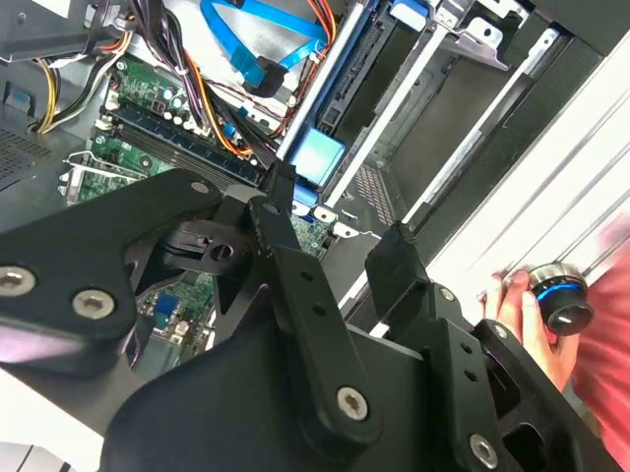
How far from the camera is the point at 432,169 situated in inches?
10.32

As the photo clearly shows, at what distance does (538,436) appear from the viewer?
0.09 metres

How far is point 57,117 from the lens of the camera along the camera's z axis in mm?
333

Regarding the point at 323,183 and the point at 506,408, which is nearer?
the point at 506,408

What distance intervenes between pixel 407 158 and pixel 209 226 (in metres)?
0.26

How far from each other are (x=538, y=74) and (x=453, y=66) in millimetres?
159

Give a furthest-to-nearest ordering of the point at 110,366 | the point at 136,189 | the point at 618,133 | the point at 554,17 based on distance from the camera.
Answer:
the point at 618,133, the point at 554,17, the point at 136,189, the point at 110,366

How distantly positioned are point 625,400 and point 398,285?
23.96 inches

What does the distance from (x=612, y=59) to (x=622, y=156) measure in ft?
0.31

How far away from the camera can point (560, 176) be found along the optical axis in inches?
15.04

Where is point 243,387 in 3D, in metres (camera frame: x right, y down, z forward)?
(-0.012, 0.026, 0.065)

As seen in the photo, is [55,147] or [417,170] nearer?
[417,170]

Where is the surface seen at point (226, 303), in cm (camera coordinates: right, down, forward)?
(-2.3, 1.9, 10.6)

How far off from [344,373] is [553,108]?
0.18 metres

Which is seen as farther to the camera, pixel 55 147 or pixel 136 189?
pixel 55 147

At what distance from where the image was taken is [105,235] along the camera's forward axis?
0.07 meters

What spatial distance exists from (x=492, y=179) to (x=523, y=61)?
0.182 feet

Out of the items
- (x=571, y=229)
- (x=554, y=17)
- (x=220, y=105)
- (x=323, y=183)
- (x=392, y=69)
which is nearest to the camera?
(x=554, y=17)

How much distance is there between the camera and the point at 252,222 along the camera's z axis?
10.3 cm

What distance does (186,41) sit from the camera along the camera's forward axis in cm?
32.8

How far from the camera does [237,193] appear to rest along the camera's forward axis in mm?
114

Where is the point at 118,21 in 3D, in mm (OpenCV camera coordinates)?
(-139, -153, 276)

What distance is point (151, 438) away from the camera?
0.170 feet
